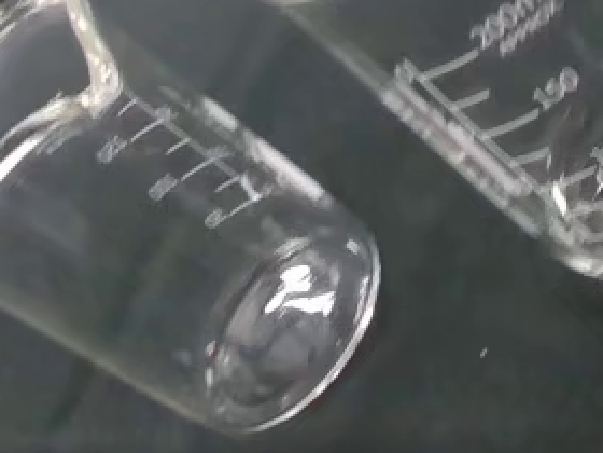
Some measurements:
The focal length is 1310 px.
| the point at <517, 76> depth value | 8.6 inches. |
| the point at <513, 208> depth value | 10.0 inches. |
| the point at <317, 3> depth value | 8.2 inches. |
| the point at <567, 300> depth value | 10.4 inches. |
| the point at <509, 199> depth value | 9.8 inches. |
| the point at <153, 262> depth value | 11.5 inches. |
